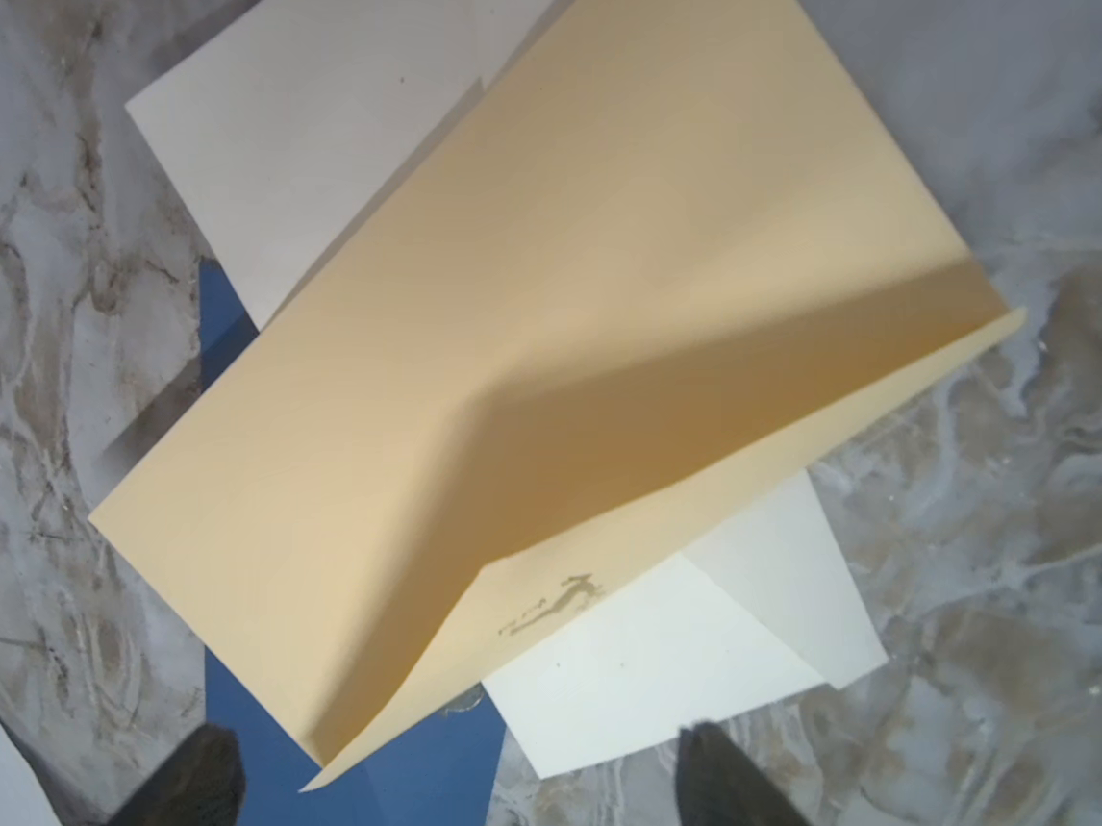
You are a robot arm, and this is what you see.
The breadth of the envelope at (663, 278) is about 4.3 inches.
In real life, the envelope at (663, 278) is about 8.6 inches long.
